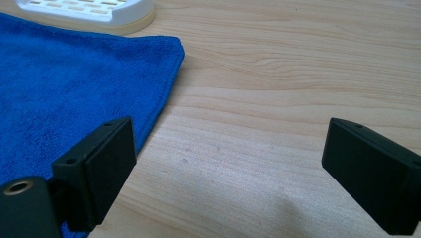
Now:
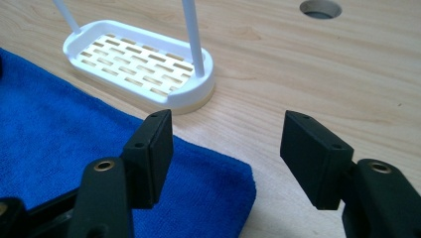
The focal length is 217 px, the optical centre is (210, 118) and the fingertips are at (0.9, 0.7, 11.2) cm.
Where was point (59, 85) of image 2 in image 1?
[11, 22]
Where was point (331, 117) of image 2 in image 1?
[247, 21]
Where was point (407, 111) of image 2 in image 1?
[301, 12]
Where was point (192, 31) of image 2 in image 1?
out of view
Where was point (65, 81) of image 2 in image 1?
[17, 18]
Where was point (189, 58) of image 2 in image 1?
out of view
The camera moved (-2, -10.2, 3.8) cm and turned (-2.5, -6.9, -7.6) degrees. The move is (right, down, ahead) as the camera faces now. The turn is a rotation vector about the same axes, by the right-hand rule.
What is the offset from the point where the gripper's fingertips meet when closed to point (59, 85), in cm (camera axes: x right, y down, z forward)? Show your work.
Same point in image 1: (11, 22)
Lens distortion: small
With the camera's turn undone = (11, 22) rotated by (2.5, 6.9, 7.6) degrees = (64, -2)
Shift in y = -2 - 85 = -87 px
Pixels from centre = -2 - 118 = -120 px
Depth = (focal length × move down - pixels from centre × move ahead) / shift = (217 × (-10.2) - (-120) × 3.8) / (-87) = (-2213.4 - (-456)) / (-87) = -1757.4 / (-87) = 20.2 cm
Right of the camera ≈ -14.3 cm
Down from the camera ≈ -3.1 cm
From the fingertips = (right, down, depth) - fingertips = (-14.3, -3.1, 20.2) - (0.9, 0.7, 11.2) = (-15.2, -3.8, 9.0) cm
Between the fingers? no
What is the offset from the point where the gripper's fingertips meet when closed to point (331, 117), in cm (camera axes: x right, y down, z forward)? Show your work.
Same point in image 1: (247, 21)
Lens distortion: small
With the camera's turn undone = (247, 21) rotated by (2.5, 6.9, 7.6) degrees = (290, 14)
Shift in y = 14 - 117 = -103 px
Pixels from centre = 14 - 118 = -104 px
Depth = (focal length × move down - pixels from centre × move ahead) / shift = (217 × (-10.2) - (-104) × 3.8) / (-103) = (-2213.4 - (-395.2)) / (-103) = -1818.2 / (-103) = 17.7 cm
Right of the camera = (x - centre x) × depth / focal length = (331 - 210) × 17.7 / 217 = 9.9 cm
Down from the camera = (y - centre y) × depth / focal length = (117 - 118) × 17.7 / 217 = -0.1 cm
From the fingertips = (right, down, depth) - fingertips = (9.9, -0.1, 17.7) - (0.9, 0.7, 11.2) = (9.0, -0.8, 6.5) cm
Between the fingers? no
